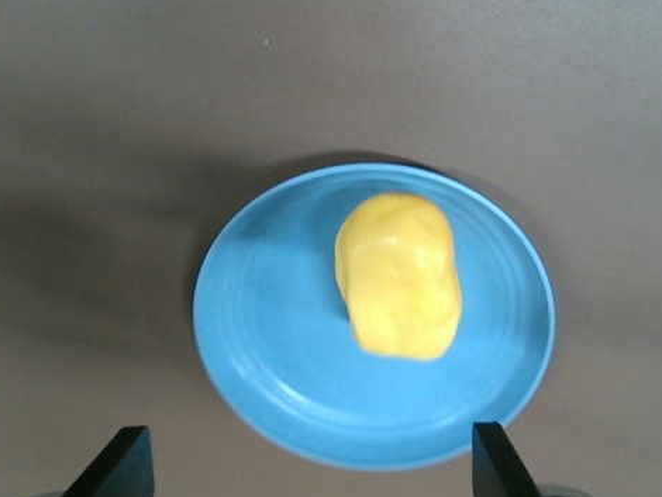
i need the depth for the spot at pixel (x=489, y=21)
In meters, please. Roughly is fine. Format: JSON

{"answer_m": 0.25}

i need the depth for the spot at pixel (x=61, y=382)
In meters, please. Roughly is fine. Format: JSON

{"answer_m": 0.37}

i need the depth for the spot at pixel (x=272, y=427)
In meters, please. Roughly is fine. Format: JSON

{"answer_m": 0.34}

